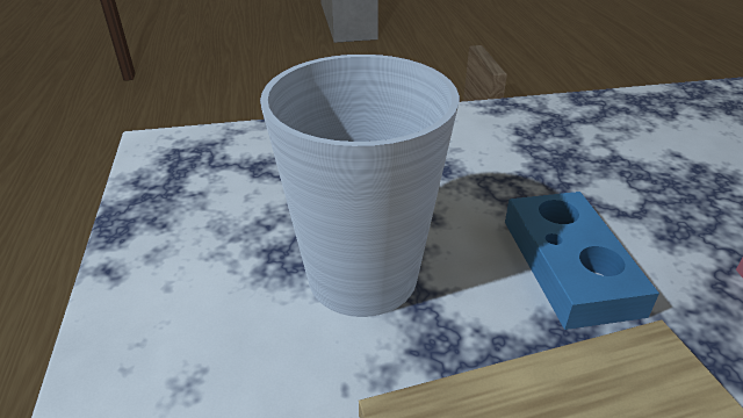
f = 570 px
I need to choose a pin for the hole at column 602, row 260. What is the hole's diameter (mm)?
22

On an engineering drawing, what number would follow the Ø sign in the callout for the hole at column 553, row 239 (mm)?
9

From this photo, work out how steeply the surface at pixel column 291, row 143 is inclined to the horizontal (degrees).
83

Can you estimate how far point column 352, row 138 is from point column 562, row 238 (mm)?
122

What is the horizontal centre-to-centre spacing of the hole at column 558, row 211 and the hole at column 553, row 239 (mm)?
25

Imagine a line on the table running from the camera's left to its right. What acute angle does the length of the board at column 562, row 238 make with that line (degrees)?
80

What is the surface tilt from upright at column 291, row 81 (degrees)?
7

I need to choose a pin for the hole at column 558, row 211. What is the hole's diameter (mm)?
22

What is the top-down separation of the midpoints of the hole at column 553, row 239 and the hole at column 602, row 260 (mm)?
26

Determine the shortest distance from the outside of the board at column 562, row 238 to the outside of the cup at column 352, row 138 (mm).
59

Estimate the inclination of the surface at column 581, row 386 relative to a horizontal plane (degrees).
0

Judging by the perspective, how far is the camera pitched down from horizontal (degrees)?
38

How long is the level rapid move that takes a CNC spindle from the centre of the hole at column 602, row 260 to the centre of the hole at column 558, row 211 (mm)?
41

